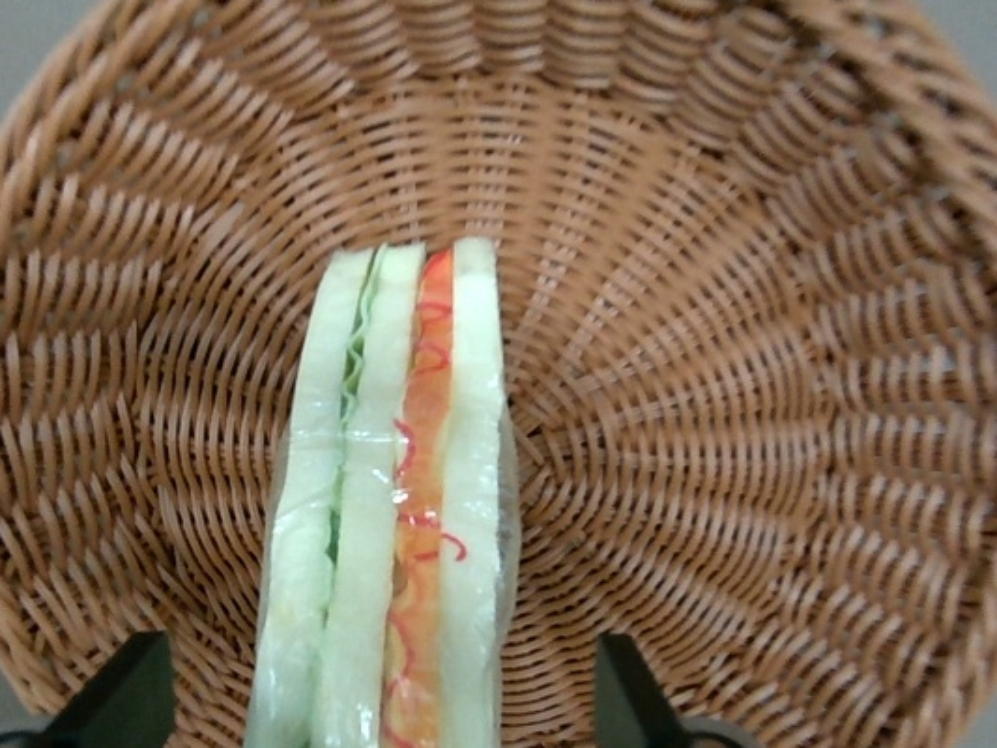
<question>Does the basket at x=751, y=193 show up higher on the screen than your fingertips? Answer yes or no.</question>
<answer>Yes.</answer>
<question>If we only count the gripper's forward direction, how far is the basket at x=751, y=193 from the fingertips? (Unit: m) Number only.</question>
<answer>0.059</answer>
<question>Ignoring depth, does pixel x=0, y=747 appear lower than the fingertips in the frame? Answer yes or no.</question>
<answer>Yes.</answer>
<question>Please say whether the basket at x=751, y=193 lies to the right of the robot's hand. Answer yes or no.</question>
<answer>Yes.</answer>
